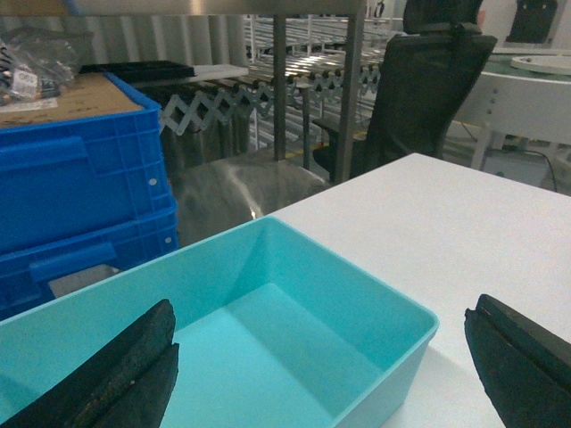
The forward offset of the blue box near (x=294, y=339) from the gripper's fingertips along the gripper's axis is 8.0 inches.
